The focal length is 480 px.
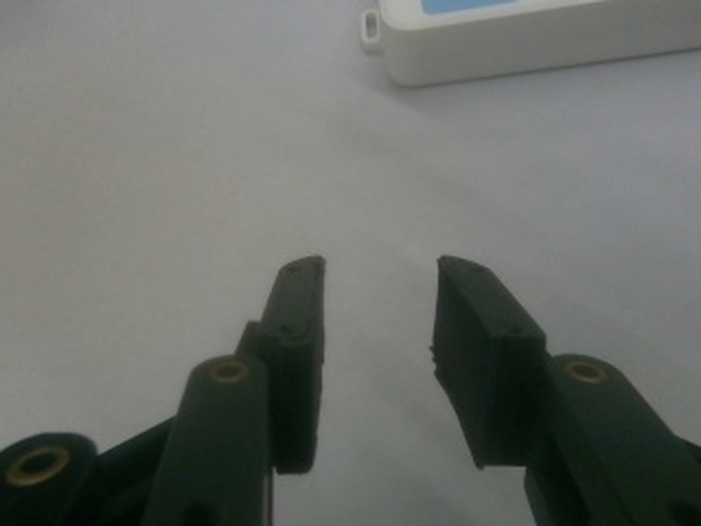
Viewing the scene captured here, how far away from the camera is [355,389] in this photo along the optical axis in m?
0.144

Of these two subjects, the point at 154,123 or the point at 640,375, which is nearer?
the point at 640,375

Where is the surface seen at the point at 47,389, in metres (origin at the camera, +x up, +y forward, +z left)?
(-0.042, 0.157, 0.102)

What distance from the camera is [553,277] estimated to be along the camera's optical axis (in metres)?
0.151

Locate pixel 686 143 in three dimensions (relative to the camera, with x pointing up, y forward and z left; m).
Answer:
(0.041, 0.164, -0.115)

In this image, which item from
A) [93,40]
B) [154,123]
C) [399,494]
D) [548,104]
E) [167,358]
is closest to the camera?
[399,494]

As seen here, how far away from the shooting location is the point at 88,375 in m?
0.157

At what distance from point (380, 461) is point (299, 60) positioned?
0.541 feet

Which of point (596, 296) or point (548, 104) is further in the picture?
point (548, 104)

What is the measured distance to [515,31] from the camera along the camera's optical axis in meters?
0.168

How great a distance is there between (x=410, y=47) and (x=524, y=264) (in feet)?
0.288

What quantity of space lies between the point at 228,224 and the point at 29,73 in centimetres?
14.9

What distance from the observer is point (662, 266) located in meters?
0.147

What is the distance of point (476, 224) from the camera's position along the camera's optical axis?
0.531ft

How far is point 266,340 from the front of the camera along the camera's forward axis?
7.4 centimetres

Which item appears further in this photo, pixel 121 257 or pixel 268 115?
pixel 268 115

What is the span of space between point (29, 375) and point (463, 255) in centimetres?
15.3

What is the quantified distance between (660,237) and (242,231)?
0.455ft

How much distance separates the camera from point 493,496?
0.417ft

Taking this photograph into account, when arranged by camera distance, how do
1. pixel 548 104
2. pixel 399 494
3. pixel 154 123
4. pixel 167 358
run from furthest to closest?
pixel 154 123
pixel 548 104
pixel 167 358
pixel 399 494

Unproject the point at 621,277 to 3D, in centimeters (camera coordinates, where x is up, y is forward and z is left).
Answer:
(-0.4, 14.8, -8.3)

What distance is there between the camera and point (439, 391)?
0.461 ft
